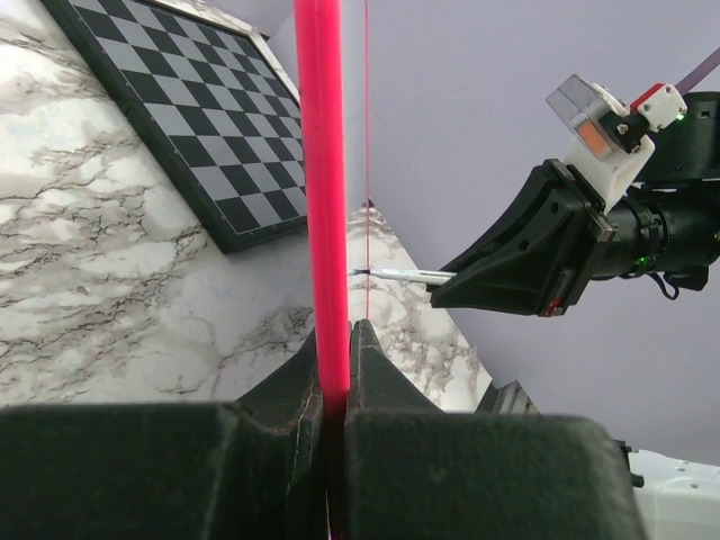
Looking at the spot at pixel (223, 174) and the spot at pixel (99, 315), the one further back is the spot at pixel (223, 174).
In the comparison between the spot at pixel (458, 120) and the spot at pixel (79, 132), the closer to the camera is the spot at pixel (79, 132).
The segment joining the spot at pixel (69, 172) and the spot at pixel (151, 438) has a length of 14 inches.
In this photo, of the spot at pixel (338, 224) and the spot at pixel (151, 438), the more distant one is the spot at pixel (338, 224).
